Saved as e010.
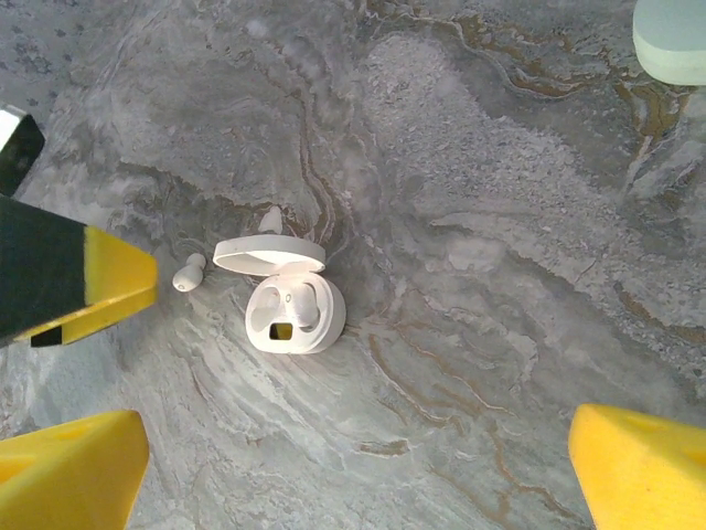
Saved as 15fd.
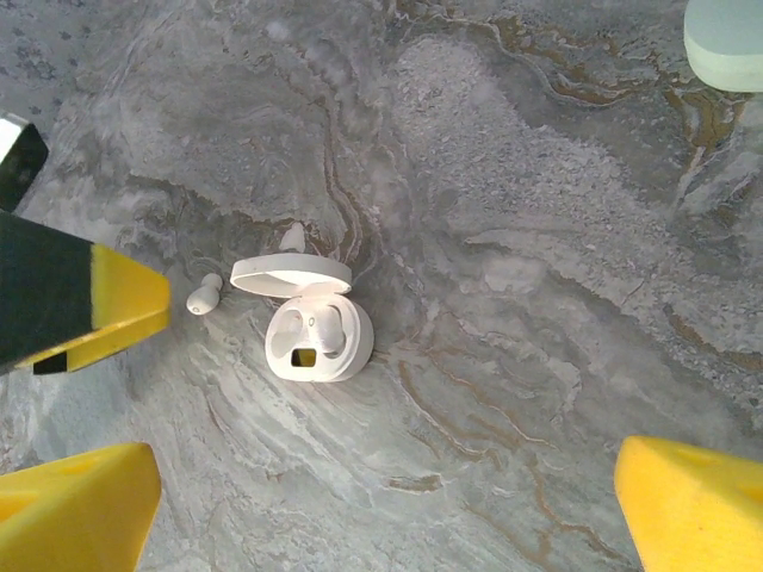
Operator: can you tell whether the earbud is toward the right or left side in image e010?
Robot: left
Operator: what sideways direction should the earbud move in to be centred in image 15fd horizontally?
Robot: right
